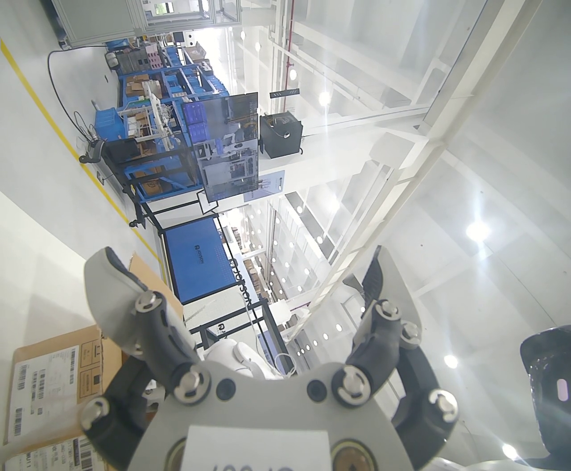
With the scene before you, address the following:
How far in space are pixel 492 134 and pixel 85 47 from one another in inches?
259.29

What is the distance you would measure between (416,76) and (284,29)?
2.740 metres

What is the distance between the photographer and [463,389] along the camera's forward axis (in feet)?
12.133

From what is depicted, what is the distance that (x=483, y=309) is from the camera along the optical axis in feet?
11.379

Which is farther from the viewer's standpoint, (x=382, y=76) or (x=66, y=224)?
(x=382, y=76)

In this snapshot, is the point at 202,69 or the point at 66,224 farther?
the point at 202,69

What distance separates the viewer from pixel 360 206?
4.853 meters

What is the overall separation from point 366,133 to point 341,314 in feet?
14.533

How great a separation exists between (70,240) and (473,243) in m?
5.488

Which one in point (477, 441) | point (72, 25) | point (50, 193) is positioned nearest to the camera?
point (50, 193)

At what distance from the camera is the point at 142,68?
13.870ft

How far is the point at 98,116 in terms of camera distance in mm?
2478

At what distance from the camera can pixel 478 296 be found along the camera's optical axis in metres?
3.545

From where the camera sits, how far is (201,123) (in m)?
2.278

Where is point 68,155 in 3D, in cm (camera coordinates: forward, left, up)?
(168.0, 171.1, 70.2)

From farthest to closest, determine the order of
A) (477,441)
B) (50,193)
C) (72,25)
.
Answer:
(477,441)
(72,25)
(50,193)

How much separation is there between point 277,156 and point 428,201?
323.2 cm

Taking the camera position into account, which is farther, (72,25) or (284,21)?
(284,21)

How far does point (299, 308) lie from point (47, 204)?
5801 millimetres

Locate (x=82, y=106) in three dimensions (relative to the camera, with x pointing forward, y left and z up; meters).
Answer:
(2.159, 2.077, 1.447)

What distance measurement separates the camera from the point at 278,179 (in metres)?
3.906

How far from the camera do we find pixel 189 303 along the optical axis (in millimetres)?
3256

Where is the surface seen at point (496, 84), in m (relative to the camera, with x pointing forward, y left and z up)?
(3.263, -3.874, 2.686)
